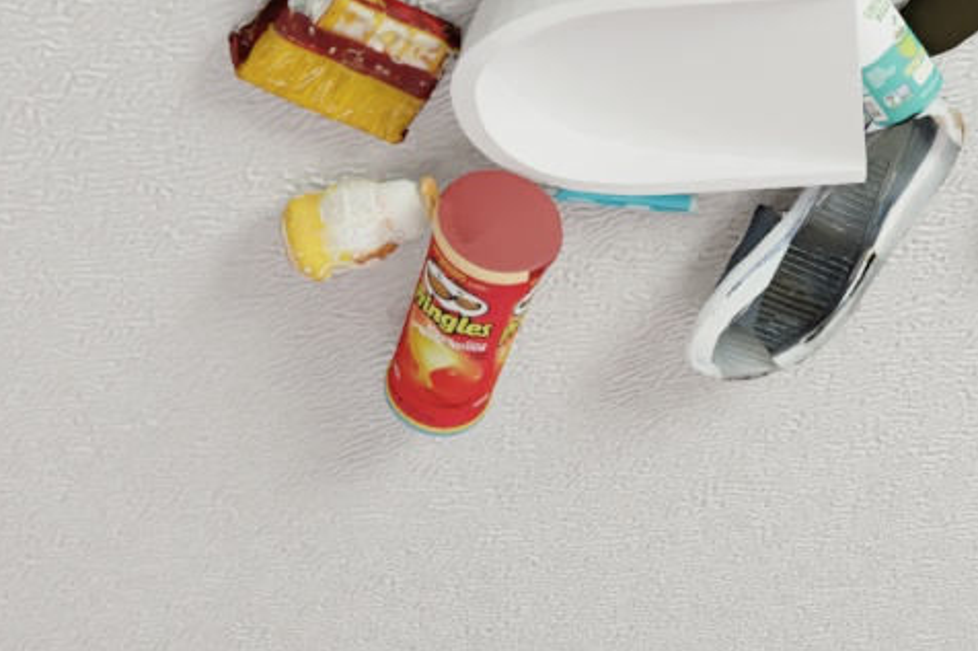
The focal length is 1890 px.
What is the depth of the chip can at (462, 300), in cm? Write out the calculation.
Edge pixels: (513, 173), (437, 433)
Physical size across the line of sight ≈ 18.8 cm
Size in pixels = √((513 - 437)² + (433 - 173)²) = 271 px
Depth = focal length · physical size / size in pixels = 1890 · 18.8 / 271 = 131.1 cm
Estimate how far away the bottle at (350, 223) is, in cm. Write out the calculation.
Edge pixels: (285, 247), (438, 194)
Physical size across the line of sight ≈ 11.1 cm
Size in pixels = √((438 - 285)² + (247 - 194)²) = 162 px
Depth = focal length · physical size / size in pixels = 1890 · 11.1 / 162 = 129.5 cm
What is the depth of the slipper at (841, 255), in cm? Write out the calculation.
Edge pixels: (938, 103), (742, 379)
Physical size across the line of sight ≈ 24.2 cm
Size in pixels = √((938 - 742)² + (379 - 103)²) = 339 px
Depth = focal length · physical size / size in pixels = 1890 · 24.2 / 339 = 134.9 cm
